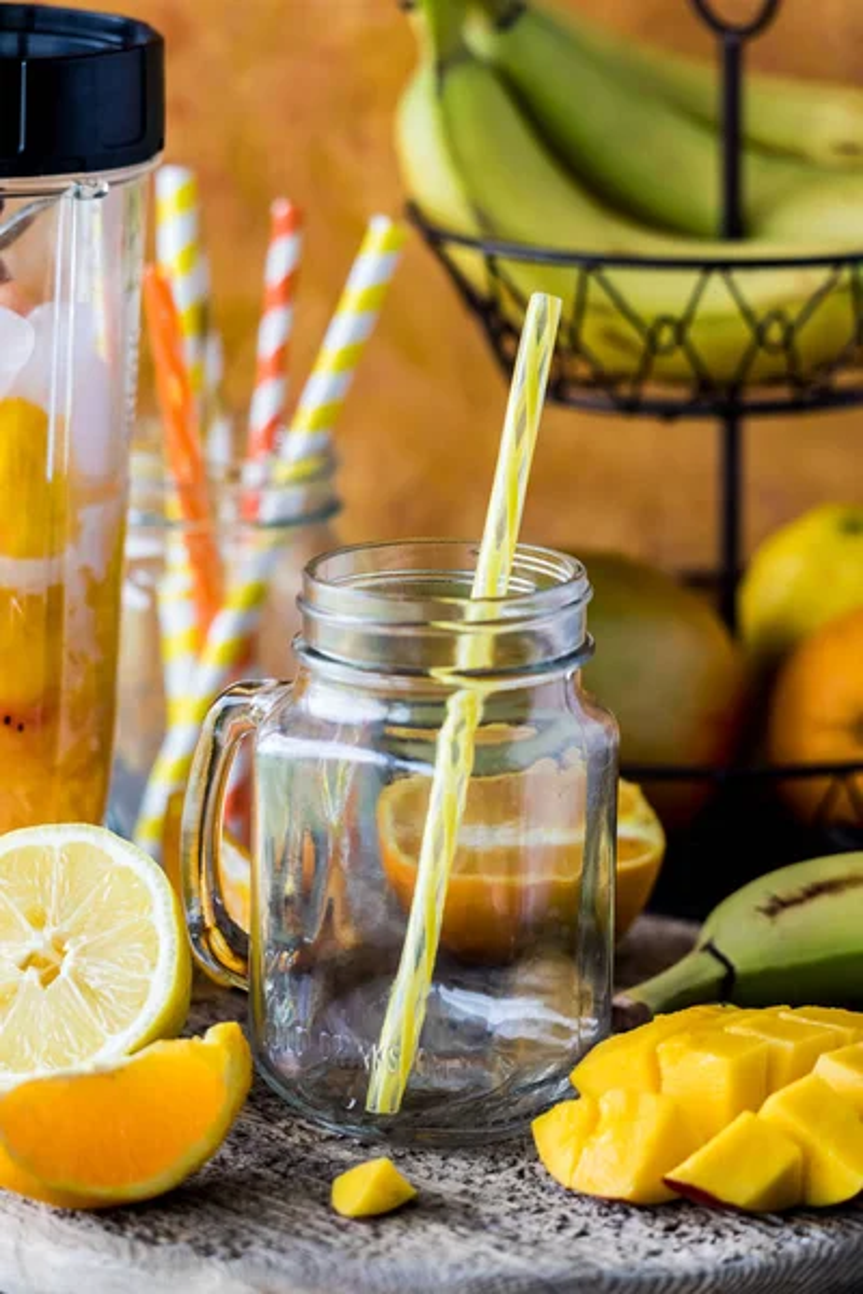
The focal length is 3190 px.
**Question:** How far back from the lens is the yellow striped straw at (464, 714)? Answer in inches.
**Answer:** Depth: 27.3 in.

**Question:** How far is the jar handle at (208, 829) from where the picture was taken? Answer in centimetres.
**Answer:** Estimated at 73.6 cm.

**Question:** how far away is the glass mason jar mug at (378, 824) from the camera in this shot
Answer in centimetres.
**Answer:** It's 71.5 cm away.

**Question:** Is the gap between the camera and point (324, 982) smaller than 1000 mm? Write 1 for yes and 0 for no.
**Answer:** 1

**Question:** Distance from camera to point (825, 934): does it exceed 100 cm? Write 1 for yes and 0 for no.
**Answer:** 0

